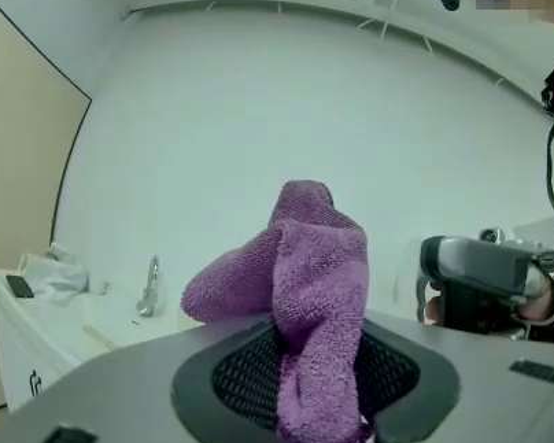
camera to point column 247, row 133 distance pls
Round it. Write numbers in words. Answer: Thirty-eight inches.
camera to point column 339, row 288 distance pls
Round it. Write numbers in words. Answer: Three inches.
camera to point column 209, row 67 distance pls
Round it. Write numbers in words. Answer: Forty-one inches.
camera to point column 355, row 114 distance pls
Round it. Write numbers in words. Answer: Thirty-six inches.
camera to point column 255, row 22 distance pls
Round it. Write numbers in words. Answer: Forty-three inches.
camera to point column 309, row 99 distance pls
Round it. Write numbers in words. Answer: Thirty-eight inches.
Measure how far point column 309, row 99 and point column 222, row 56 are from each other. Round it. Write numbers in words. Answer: Twenty-five inches.
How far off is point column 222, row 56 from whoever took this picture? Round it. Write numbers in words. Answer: Forty-two inches.
